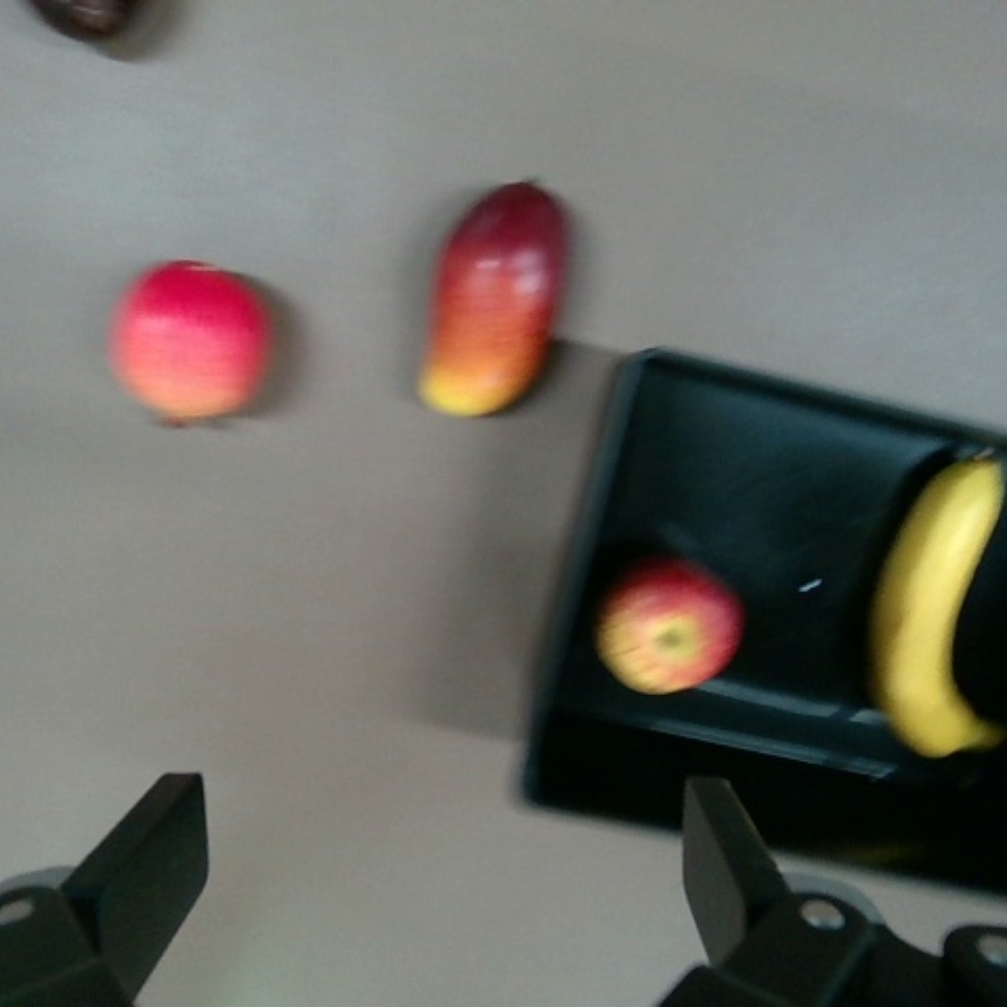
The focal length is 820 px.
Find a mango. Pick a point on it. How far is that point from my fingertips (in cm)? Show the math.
Where the fingertips would meet: pixel (444, 819), depth: about 16.4 cm
Mango: pixel (494, 298), depth: about 39.4 cm
Ahead = object depth - fingertip depth = 39.4 - 16.4 = 23.0 cm
Right of the fingertips: about 1.0 cm
Down from the fingertips: about -16.6 cm
Distance = sqrt(ahead^2 + right^2 + down^2) = sqrt(23.0^2 + 1.0^2 + (-16.6)^2) = 28.4 cm
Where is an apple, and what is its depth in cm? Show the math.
Pixel: (670, 626)
Edge pixels: (618, 678), (716, 580)
Size in pixels = sqrt((716 - 618)^2 + (678 - 580)^2) = 139 px
Physical size: about 7.5 cm
Distance = focal length * physical size / size in pixels = 820 * 7.5 / 139 = 44.2 cm
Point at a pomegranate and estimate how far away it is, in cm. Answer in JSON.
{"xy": [189, 340], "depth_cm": 39.3}
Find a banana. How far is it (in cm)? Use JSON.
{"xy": [934, 609], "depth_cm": 45.7}
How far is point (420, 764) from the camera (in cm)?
53.0
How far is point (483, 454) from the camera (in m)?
0.47
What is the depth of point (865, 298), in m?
0.45
